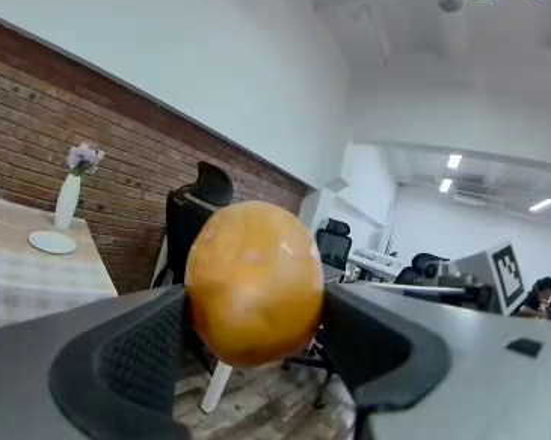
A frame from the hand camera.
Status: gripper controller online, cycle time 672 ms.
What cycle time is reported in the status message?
672 ms

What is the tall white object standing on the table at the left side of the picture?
A white vase

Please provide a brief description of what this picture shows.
A black gripper holds a round orange object in an office-like room with a brick wall, desks and black chairs.

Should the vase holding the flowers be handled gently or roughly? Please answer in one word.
Gently

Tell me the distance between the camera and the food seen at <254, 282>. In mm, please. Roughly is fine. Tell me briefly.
It's 85 mm away.

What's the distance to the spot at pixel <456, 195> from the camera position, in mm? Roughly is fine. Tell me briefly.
I'd say 5373 mm.

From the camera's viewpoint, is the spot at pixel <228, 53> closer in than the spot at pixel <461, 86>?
Yes.

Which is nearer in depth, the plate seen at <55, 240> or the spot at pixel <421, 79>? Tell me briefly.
The plate seen at <55, 240> is closer to the camera.

